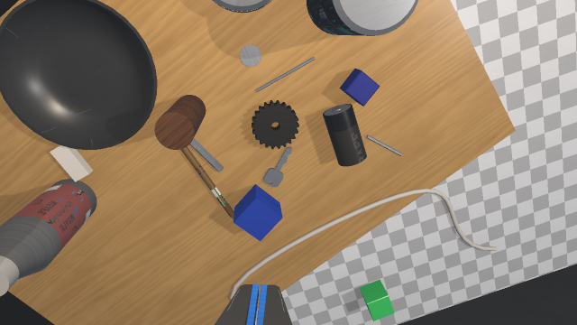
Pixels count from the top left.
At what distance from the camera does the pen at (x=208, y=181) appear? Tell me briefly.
Estimated at 0.408m.
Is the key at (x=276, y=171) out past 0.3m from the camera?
yep
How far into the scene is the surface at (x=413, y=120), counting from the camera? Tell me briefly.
Around 0.418m.
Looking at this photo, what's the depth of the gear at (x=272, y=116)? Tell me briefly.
Estimated at 0.382m.
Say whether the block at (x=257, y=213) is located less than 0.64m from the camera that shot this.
yep
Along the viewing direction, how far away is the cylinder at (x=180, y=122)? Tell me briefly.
Approximately 0.300m.
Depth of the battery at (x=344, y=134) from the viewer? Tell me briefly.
The battery at (x=344, y=134) sits about 0.380m away.
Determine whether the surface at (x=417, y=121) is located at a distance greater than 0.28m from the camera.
yep
